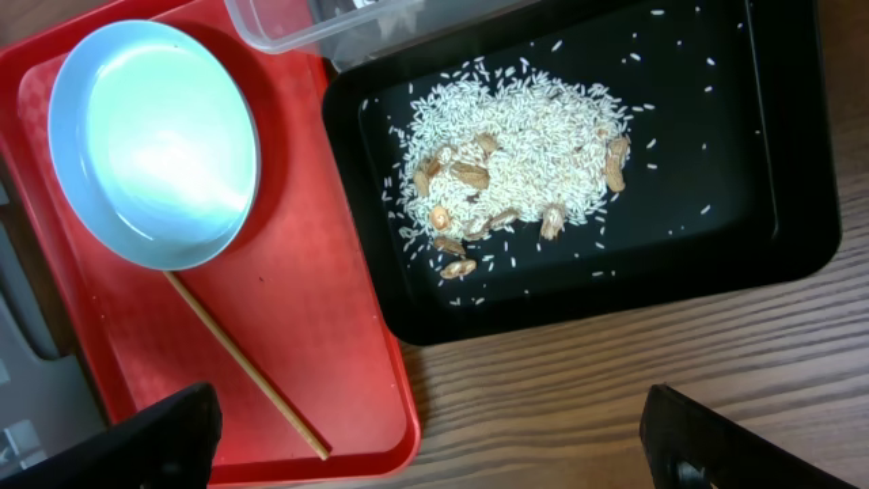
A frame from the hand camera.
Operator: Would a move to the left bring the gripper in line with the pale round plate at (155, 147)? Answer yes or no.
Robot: yes
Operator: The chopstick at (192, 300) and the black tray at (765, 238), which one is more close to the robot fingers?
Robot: the black tray
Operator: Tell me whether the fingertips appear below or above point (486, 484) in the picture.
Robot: above
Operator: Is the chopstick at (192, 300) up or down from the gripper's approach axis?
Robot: down
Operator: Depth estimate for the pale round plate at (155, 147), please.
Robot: 13.8in
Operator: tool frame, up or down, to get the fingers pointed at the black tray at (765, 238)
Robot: down
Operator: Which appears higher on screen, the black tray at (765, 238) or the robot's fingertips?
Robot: the black tray at (765, 238)
